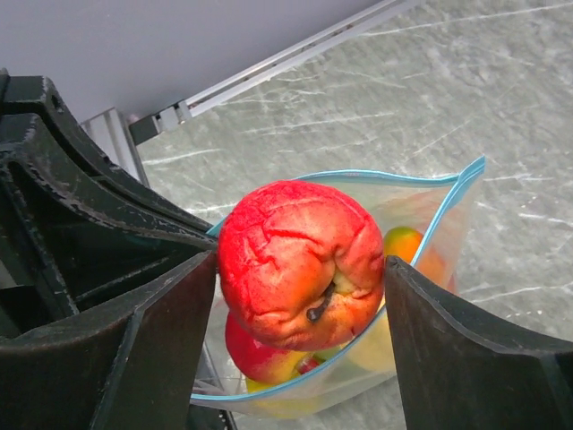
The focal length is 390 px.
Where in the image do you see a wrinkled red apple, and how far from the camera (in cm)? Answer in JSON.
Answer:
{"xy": [297, 264], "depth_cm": 13.3}

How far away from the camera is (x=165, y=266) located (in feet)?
0.615

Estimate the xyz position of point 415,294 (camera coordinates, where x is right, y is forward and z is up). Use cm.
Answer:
(3.4, 10.0, -2.1)

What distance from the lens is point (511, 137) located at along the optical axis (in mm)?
429

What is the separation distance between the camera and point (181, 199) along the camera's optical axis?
19.36 inches

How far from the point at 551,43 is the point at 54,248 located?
1.848ft

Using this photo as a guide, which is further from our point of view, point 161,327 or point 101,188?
point 101,188

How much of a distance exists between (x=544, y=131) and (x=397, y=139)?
166 mm

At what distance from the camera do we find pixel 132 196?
172 mm

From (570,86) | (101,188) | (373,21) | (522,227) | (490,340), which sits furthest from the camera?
(373,21)

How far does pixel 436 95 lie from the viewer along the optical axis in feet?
1.524

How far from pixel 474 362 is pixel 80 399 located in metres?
0.066

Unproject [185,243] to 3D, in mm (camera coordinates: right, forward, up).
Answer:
(-47, 185, -13)

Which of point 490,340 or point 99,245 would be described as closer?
point 490,340

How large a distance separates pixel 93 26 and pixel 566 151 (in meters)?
0.545

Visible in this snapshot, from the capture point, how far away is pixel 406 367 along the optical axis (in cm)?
10.7

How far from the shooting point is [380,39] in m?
0.507

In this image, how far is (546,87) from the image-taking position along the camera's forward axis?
0.439 metres
